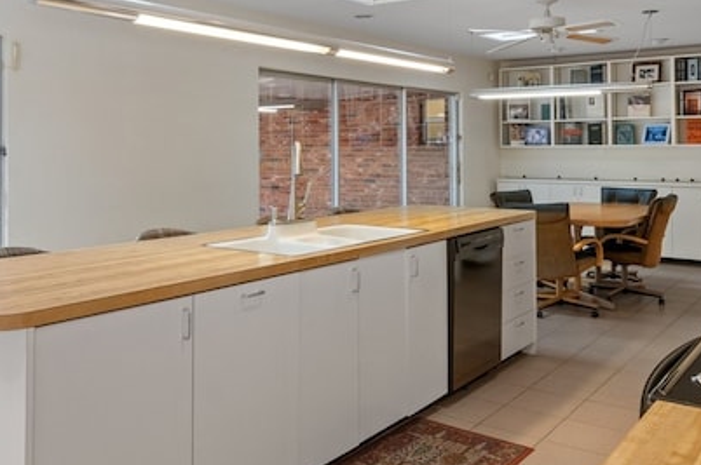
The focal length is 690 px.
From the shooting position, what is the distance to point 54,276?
2333mm

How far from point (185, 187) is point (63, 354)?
3.38 meters

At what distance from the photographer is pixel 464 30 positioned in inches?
266

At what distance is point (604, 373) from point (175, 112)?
3417mm

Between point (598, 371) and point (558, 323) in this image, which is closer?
point (598, 371)

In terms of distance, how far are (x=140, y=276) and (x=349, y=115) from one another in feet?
16.9

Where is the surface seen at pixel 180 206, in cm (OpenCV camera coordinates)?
(-127, -20, 512)

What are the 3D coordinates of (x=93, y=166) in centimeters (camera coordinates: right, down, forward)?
(-170, -44, 450)

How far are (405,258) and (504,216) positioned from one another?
1.28m

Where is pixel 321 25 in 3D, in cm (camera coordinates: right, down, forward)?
(-27, -194, 639)

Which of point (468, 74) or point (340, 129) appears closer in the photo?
point (340, 129)

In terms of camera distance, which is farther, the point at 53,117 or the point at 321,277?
the point at 53,117

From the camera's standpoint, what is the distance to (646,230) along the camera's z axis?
6.04m

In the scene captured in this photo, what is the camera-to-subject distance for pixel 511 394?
3902 millimetres

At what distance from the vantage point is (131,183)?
4.76 meters

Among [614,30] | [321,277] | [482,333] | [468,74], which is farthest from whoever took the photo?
[468,74]

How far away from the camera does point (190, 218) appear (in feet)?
17.1

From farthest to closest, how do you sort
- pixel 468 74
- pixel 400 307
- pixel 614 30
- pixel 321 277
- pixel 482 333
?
pixel 468 74, pixel 614 30, pixel 482 333, pixel 400 307, pixel 321 277

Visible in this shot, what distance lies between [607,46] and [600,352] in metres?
4.48

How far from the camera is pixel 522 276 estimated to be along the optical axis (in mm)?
4527

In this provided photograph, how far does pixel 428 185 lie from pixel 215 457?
6363 mm

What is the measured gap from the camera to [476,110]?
29.0 ft

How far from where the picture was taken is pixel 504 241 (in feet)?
14.0
